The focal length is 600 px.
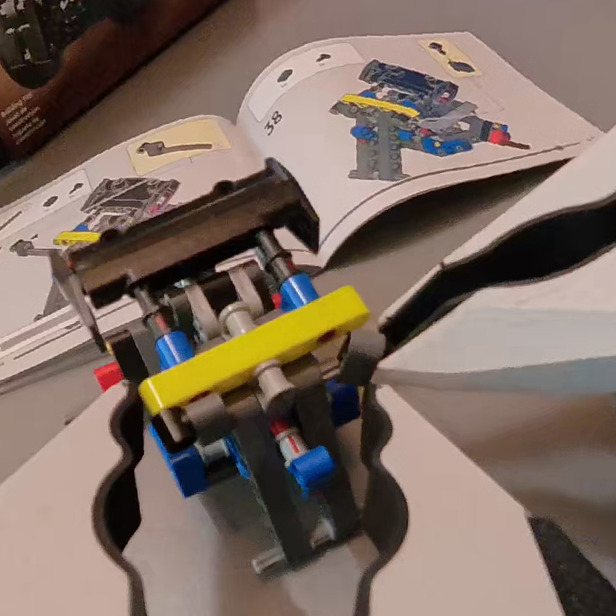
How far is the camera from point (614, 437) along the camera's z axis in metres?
0.180

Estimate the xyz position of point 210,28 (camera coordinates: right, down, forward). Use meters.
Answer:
(-0.056, -0.146, 0.374)

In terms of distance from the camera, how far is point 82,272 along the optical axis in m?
0.143

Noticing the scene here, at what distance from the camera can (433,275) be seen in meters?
0.135

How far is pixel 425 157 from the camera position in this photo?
24.8 cm

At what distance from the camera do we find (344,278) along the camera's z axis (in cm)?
23.4

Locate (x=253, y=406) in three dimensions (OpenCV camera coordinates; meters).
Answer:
(-0.013, 0.023, 0.133)

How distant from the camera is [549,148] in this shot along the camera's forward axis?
10.37 inches

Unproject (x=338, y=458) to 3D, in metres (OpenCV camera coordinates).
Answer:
(0.008, 0.038, 0.146)

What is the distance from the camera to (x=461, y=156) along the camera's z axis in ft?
0.827

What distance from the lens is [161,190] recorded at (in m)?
0.259

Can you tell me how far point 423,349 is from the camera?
5.02 inches
